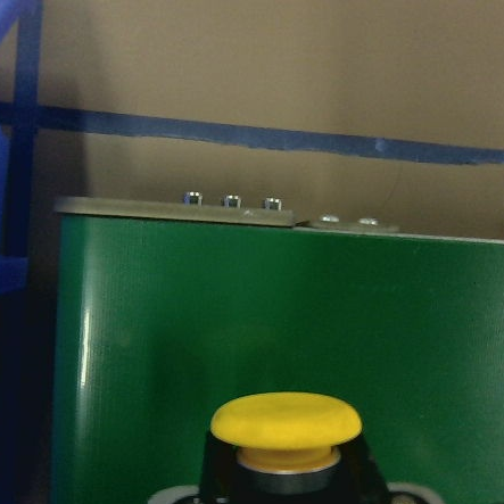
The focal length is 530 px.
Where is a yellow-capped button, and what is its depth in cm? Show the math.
Pixel: (286, 431)
Endpoints: (212, 431), (360, 431)
Size in pixels = 360 − 212 = 148 px
Actual size ≈ 4.0 cm
Distance = focal length × actual size / size in pixels = 530 × 4.0 / 148 = 14.3 cm
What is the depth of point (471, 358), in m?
0.193
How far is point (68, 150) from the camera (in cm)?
23.8
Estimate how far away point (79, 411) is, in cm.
17.7
